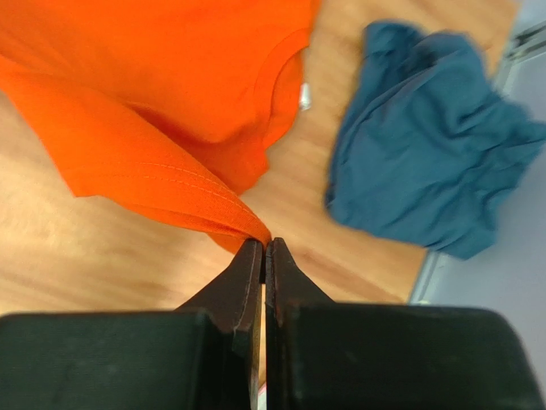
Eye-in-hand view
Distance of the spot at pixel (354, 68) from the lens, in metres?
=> 0.439 m
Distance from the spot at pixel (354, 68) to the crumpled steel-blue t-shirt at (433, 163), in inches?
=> 5.7 in
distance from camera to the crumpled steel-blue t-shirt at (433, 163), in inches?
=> 16.9 in
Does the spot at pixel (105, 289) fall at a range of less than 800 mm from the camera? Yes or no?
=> Yes
